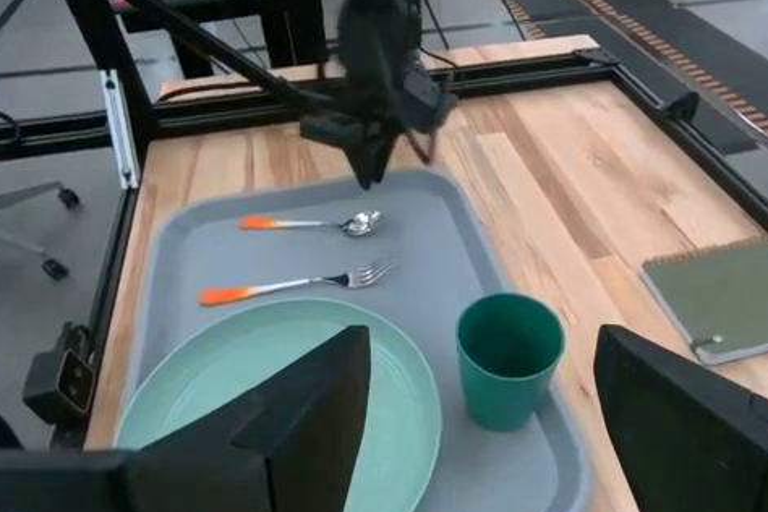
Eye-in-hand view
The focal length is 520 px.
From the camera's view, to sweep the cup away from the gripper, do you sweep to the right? yes
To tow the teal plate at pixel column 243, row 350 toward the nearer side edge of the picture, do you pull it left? yes
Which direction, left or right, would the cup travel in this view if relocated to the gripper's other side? left
